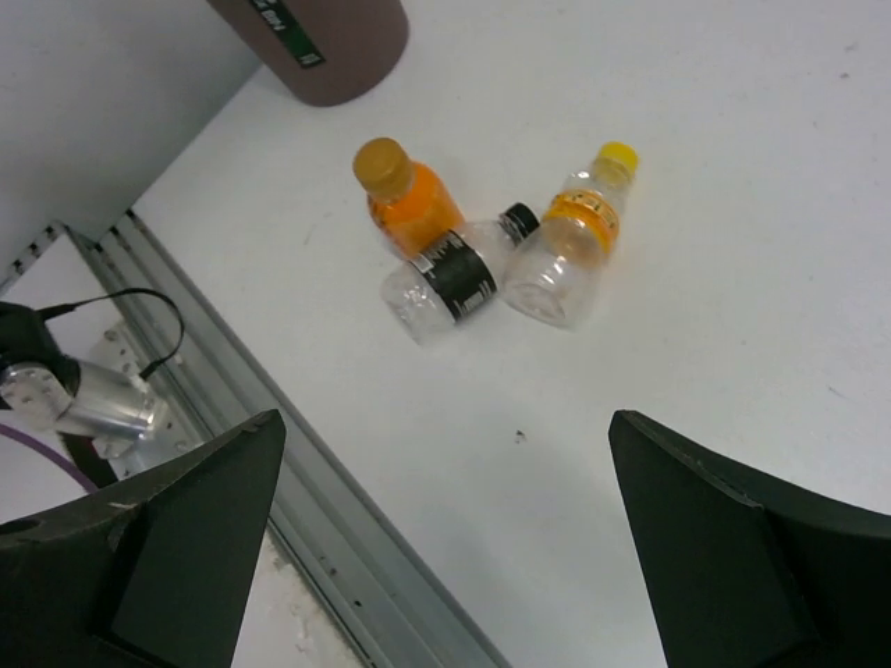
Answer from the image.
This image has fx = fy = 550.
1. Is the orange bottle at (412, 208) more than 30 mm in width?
yes
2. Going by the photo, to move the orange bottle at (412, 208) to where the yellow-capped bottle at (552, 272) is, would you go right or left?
right
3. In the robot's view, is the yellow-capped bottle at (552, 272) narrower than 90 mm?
yes
